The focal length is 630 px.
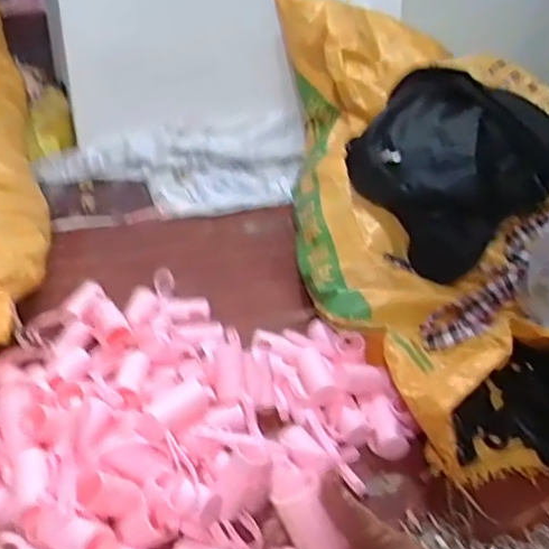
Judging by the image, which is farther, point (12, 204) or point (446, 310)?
point (12, 204)

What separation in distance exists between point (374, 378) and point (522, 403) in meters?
0.168

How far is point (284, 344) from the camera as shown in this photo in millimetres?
724

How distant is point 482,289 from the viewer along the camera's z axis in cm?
72.4

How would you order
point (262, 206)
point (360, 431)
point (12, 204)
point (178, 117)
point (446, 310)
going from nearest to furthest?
point (360, 431) < point (446, 310) < point (12, 204) < point (262, 206) < point (178, 117)

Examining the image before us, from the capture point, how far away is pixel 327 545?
37.6 cm

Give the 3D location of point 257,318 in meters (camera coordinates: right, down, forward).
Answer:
(-0.023, 0.060, 0.853)

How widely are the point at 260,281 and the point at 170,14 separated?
54.7 centimetres

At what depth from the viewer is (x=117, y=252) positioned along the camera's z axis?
0.974m

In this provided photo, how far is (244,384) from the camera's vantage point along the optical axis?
2.154ft

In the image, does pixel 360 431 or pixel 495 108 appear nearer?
pixel 360 431

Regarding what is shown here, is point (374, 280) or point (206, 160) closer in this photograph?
point (374, 280)

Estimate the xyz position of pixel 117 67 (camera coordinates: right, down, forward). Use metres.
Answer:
(-0.281, -0.369, 1.129)

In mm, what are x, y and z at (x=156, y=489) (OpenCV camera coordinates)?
(-100, 182, 535)

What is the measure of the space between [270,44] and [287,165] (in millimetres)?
225

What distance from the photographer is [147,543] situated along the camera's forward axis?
1.636ft

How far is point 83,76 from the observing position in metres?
1.124

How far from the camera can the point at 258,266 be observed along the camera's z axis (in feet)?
3.097

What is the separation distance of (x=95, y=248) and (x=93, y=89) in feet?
1.095

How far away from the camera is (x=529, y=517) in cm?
56.7

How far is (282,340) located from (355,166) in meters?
0.249

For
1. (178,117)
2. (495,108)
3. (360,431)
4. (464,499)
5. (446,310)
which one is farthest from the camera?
(178,117)

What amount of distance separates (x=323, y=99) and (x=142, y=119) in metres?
0.339
